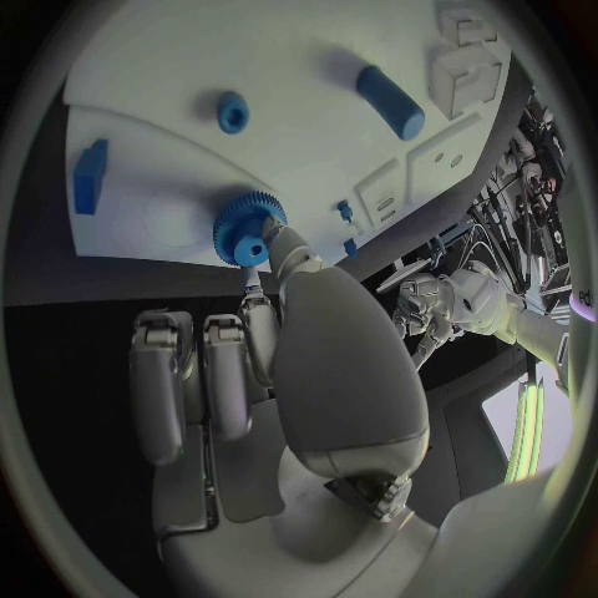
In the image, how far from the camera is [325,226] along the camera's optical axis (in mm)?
205

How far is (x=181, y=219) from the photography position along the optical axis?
110 mm

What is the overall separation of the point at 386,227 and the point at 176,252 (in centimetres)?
32.9

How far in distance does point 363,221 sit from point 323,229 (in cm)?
6.7

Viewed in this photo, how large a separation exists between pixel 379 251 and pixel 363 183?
0.299 meters

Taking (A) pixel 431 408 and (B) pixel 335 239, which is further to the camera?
(A) pixel 431 408

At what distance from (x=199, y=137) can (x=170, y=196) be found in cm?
4.2

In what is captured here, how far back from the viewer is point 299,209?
0.161 meters

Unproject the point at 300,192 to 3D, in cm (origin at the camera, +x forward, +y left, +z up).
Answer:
(14.0, -0.6, 7.7)

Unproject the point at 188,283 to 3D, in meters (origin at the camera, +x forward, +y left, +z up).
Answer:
(0.210, 0.149, 0.018)

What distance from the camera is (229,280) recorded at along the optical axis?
0.265 metres

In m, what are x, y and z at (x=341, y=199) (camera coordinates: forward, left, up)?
(0.168, -0.052, 0.087)

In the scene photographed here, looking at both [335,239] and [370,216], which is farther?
[335,239]

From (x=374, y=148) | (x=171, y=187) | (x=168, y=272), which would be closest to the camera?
(x=171, y=187)

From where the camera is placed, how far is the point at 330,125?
0.288 feet

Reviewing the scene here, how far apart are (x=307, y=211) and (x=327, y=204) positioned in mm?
23

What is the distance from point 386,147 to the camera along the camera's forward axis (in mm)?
115

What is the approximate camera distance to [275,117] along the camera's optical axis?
74 mm

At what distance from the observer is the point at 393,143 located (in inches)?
4.40

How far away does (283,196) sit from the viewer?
5.34 inches

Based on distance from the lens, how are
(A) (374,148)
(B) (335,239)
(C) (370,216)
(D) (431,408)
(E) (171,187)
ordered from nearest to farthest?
(E) (171,187)
(A) (374,148)
(C) (370,216)
(B) (335,239)
(D) (431,408)

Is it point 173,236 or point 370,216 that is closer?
point 173,236

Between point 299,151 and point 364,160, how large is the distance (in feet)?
0.217
